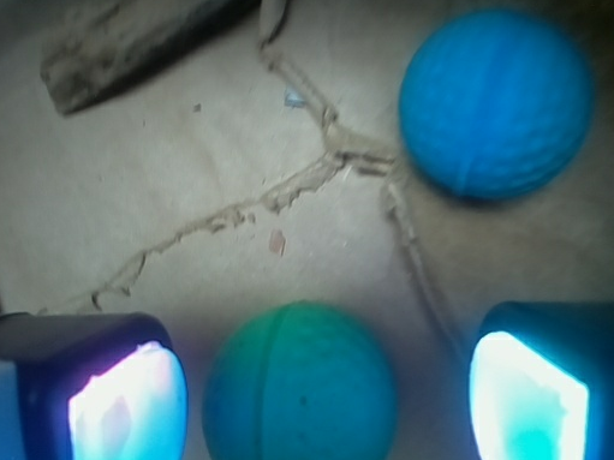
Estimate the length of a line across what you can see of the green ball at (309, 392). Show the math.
Real span ~ 3.7 cm
Endpoints: (206, 392), (395, 392)
Span in pixels = 395 - 206 = 189 px
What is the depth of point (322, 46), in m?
0.107
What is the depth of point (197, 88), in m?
0.108
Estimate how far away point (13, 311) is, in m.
0.101
